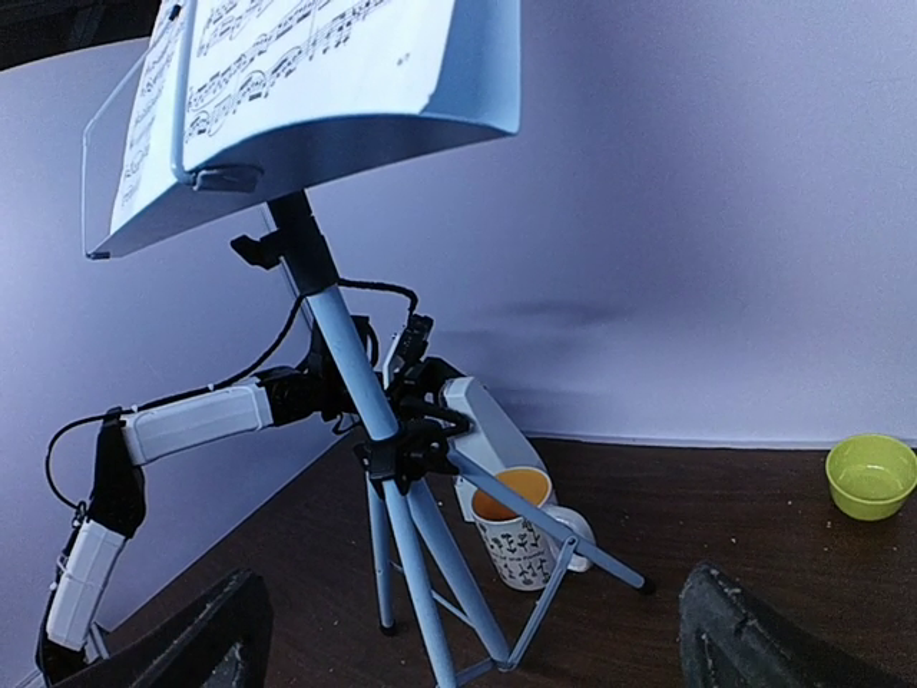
[request] To grab the stand near [308, 86], do I steer left or right?
[reply] left
[request] For this image, determine the depth of the stand near [308, 86]. In m, please.
[reply] 0.111
